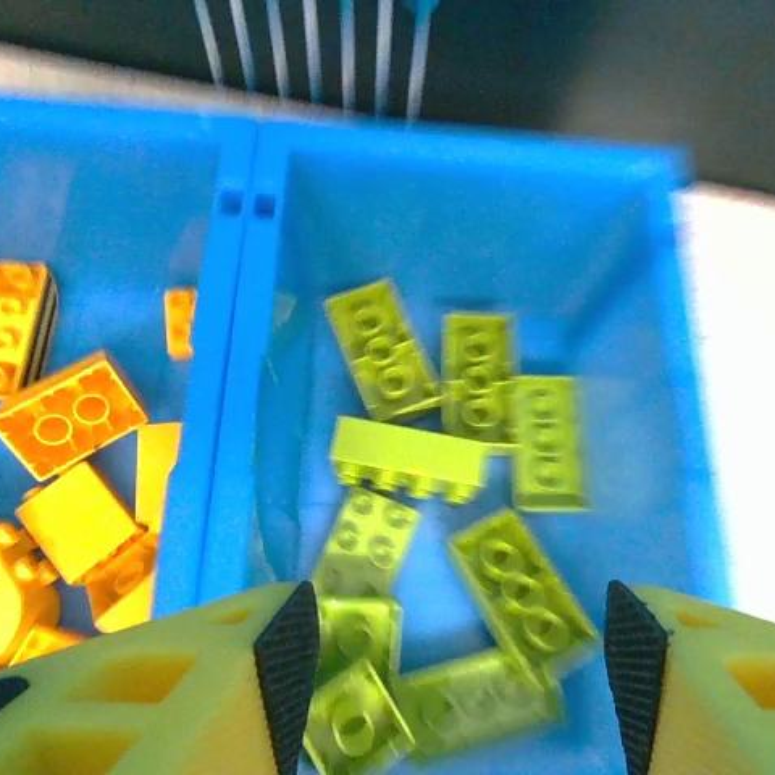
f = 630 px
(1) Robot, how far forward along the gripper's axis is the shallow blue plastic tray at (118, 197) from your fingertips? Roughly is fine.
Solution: 7 in
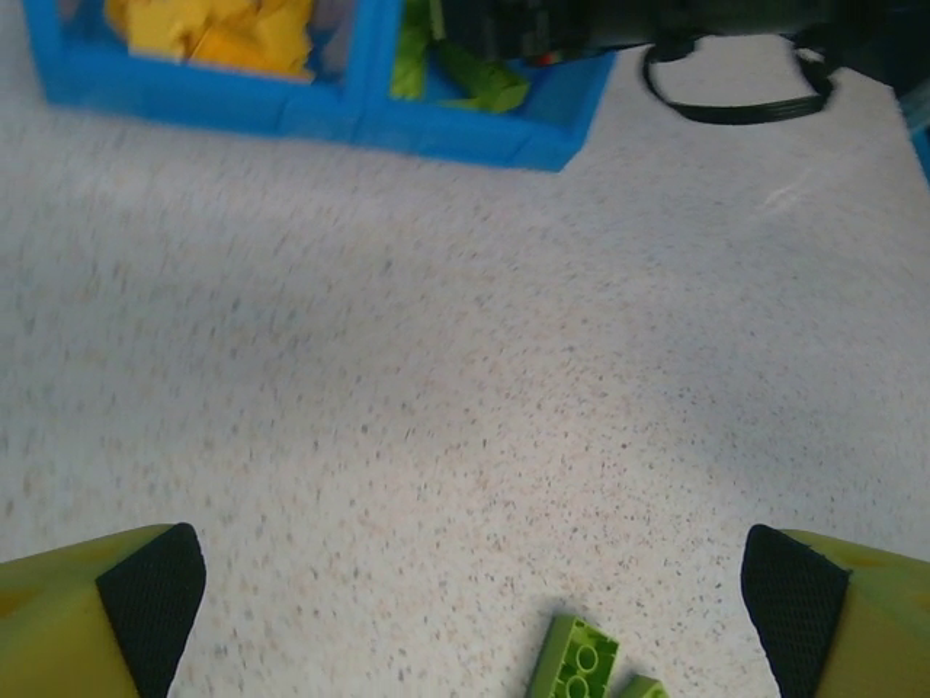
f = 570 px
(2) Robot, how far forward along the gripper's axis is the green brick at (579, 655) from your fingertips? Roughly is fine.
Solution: 5 in
